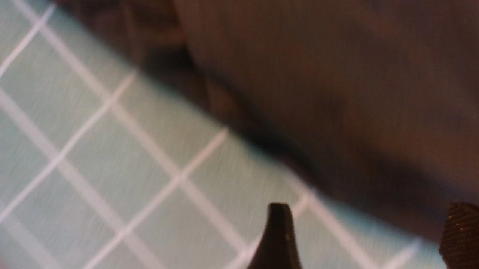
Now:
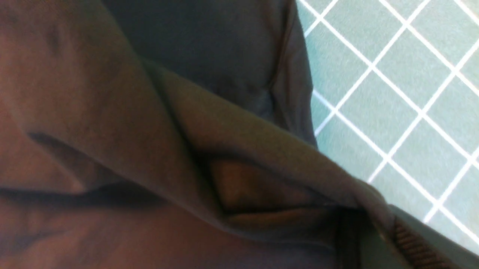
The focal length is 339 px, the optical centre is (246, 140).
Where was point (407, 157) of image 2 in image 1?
out of view
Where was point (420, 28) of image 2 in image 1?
out of view
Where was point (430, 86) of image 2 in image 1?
out of view
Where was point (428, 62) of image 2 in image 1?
out of view
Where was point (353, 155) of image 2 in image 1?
out of view
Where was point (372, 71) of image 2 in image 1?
out of view
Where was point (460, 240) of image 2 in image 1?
out of view
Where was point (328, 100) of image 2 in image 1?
out of view
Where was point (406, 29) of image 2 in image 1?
out of view
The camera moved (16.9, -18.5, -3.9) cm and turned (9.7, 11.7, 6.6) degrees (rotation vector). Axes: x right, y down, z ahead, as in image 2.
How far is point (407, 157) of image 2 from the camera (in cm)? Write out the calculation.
Same point in image 1: out of view, so can't triangulate
Depth ≈ 24.0 cm
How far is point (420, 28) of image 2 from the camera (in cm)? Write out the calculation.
Same point in image 1: out of view, so can't triangulate
Depth ≈ 24.6 cm
